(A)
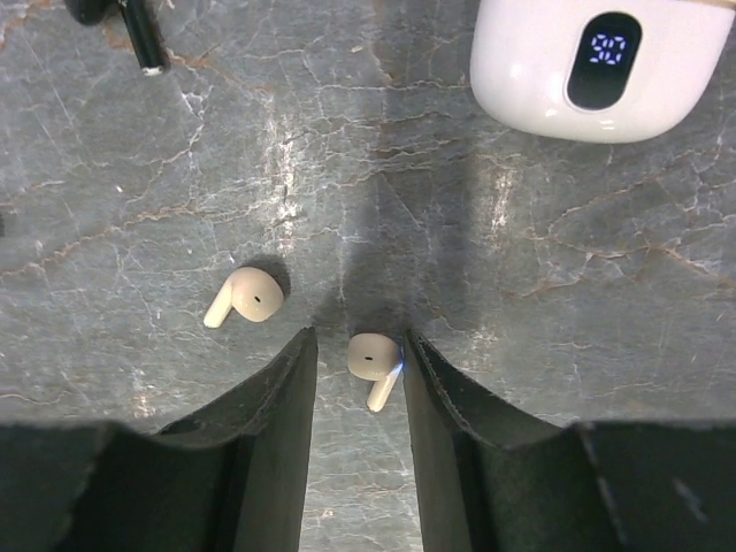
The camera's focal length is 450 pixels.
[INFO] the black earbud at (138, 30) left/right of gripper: left
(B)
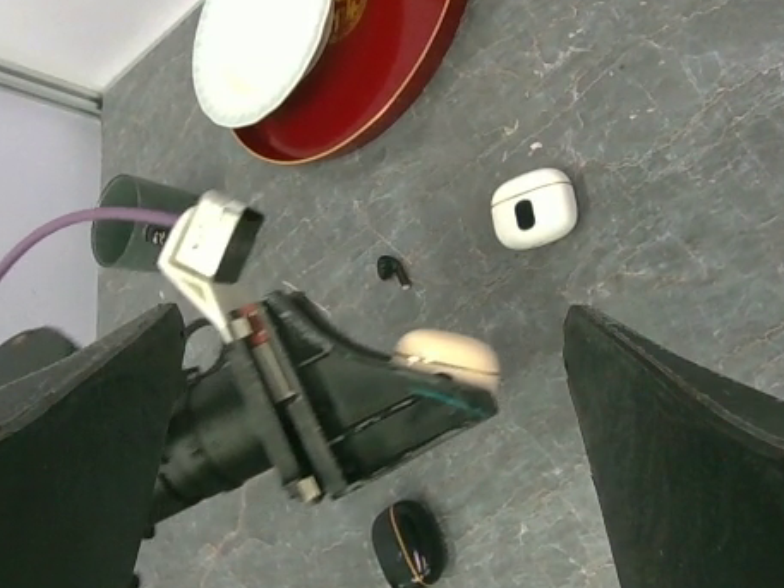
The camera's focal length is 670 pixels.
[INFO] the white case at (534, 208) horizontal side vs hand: right
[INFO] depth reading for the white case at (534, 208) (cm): 39.9
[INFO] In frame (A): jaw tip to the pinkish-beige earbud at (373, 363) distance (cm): 0.9
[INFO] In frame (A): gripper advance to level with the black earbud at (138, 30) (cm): 4.9
